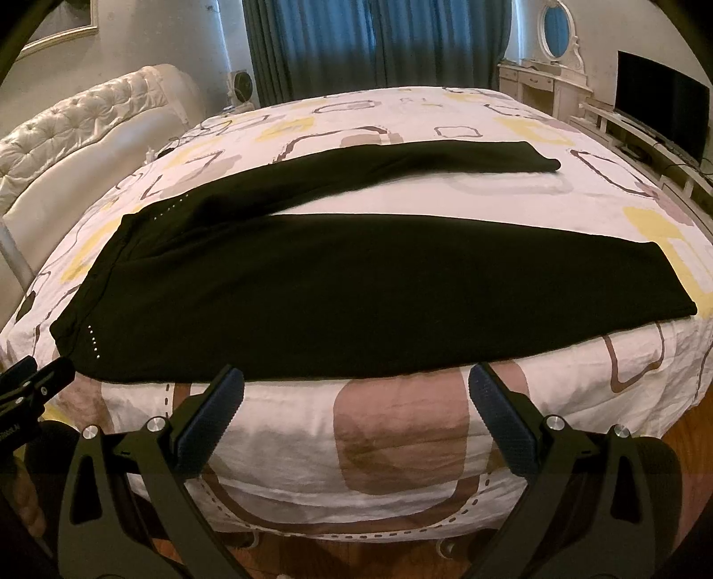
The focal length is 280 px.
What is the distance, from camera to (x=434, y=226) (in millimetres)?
276

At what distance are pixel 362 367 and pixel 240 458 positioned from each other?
0.391 ft

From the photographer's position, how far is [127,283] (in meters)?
0.29

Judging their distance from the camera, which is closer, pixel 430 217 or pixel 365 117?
pixel 430 217

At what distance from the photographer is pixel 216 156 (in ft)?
2.15

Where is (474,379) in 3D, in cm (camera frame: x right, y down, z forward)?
(5.0, 3.9, 10.4)

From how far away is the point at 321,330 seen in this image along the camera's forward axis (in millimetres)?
205

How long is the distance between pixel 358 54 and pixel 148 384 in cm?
303.0

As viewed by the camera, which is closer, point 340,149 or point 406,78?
point 340,149

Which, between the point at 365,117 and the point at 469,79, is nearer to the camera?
the point at 365,117

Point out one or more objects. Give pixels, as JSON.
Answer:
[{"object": "dark TV", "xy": [660, 107]}]

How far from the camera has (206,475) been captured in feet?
0.56

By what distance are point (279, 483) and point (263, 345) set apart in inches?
4.44

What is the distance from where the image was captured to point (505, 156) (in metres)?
0.39

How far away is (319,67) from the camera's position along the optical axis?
2.07 meters

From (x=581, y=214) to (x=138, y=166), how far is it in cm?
151.7

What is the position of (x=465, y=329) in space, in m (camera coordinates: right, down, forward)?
(0.080, 0.031, 0.190)

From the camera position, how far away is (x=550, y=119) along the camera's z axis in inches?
28.87
